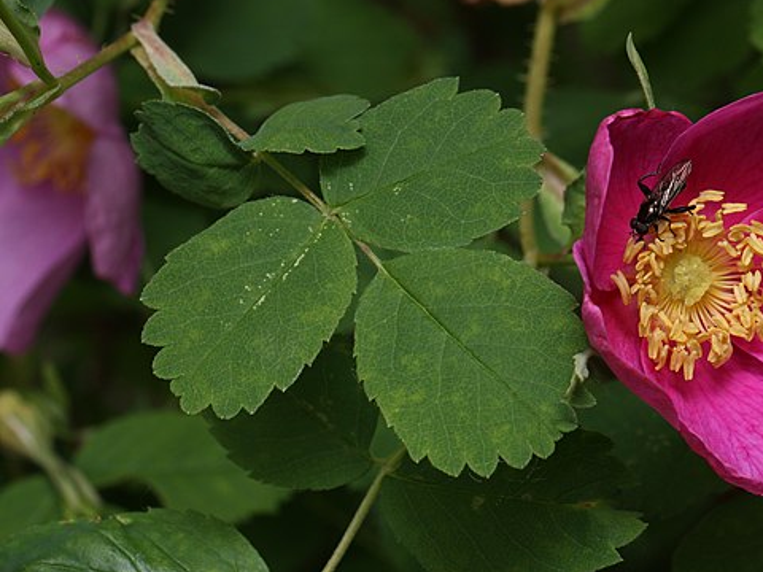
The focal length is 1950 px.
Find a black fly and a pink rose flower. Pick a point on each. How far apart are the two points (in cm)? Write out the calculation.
Black fly: pixel (660, 197), depth ≈ 21.2 cm
Pink rose flower: pixel (746, 282), depth ≈ 21.5 cm
Offset in the image plane ≈ 1.3 cm
Depth offset = 21.5 − 21.2 = 0.3 cm
Total distance = √(offset in the image plane² + depth offset²) = √(1.3² + 0.3²) = 1.3 cm
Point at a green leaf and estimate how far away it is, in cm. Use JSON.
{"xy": [515, 521], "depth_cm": 20.8}
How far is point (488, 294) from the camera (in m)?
0.20
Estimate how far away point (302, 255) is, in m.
0.21
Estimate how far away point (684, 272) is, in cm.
22.3
